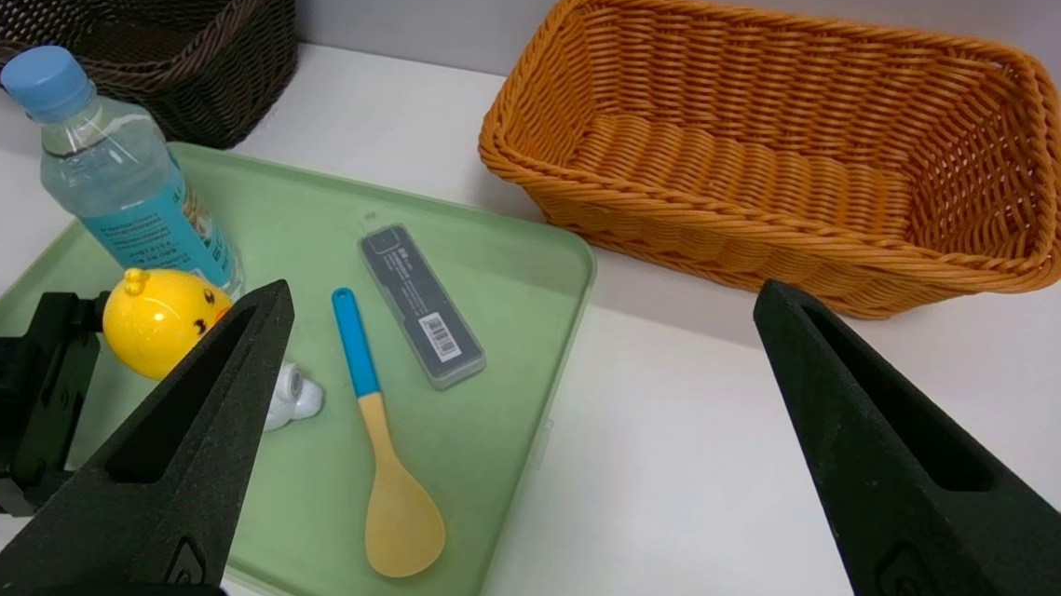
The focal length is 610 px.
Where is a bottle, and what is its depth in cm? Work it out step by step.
Location: (115, 180)
Edge pixels: (81, 221), (163, 140)
Apparent size = sqrt((163 - 81)**2 + (221 - 140)**2) = 115 px
Actual size ~ 6.0 cm
Distance = focal length * actual size / apparent size = 610 * 6.0 / 115 = 31.8 cm
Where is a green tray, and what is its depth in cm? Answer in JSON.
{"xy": [512, 266], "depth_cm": 40.3}
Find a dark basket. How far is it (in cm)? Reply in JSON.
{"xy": [160, 35], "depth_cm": 58.2}
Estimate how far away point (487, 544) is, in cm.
30.8
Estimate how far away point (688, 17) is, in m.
0.406
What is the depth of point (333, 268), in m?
0.417
